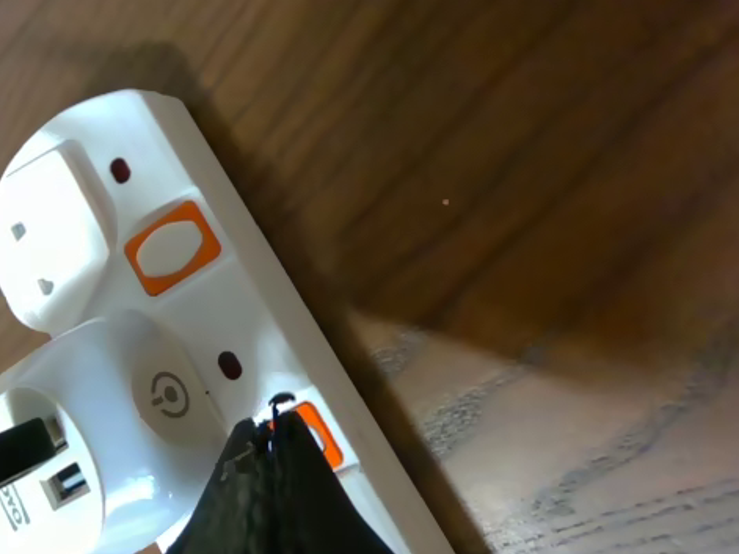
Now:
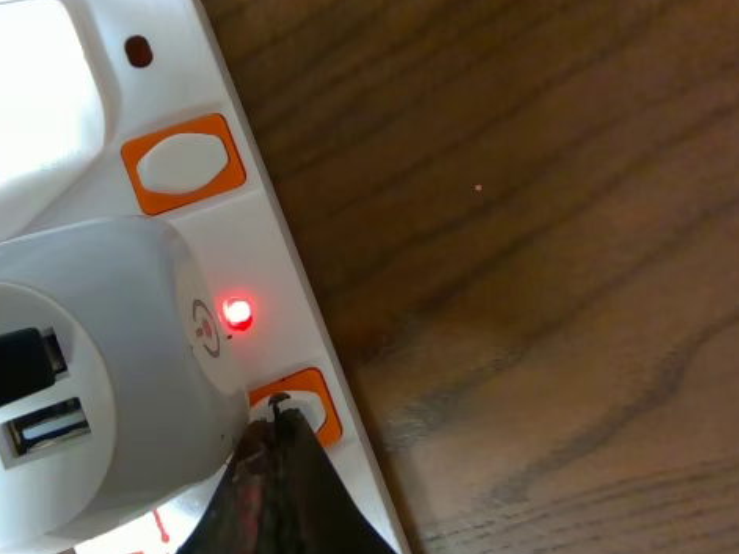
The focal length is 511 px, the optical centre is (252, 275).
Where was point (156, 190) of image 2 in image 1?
[153, 275]
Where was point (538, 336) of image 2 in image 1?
[545, 341]
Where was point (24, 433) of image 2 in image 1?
[63, 484]
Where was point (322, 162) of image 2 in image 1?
[302, 208]
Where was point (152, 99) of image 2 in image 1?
[137, 205]
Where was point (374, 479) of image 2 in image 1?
[381, 498]
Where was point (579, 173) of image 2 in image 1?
[550, 163]
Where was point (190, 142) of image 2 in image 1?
[171, 230]
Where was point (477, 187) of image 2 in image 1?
[445, 201]
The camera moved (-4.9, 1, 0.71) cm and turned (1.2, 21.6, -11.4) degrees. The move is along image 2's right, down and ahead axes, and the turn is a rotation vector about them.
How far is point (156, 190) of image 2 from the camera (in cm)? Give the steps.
In image 1: (153, 275)
Lens distortion: small
With the camera's turn undone = (153, 275) rotated by (-1.2, -21.6, 11.4) degrees = (-72, 242)
Parallax in x = -72 − 156 = -228 px
Pixels from centre = -72 − 252 = -324 px
Depth = (focal length × move right − pixels from centre × move ahead) / parallax = (511 × (-4.9) − (-324) × 0.71) / (-228) = (-2503.9 − (-230.04)) / (-228) = -2273.86 / (-228) = 10.0 cm
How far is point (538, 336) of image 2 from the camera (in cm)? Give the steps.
In image 1: (545, 341)
Lens distortion: small
With the camera's turn undone = (545, 341) rotated by (-1.2, -21.6, 11.4) degrees = (311, 376)
Parallax in x = 311 − 538 = -227 px
Pixels from centre = 311 − 252 = 59 px
Depth = (focal length × move right − pixels from centre × move ahead) / parallax = (511 × (-4.9) − 59 × 0.71) / (-227) = (-2503.9 − 41.89) / (-227) = -2545.79 / (-227) = 11.2 cm
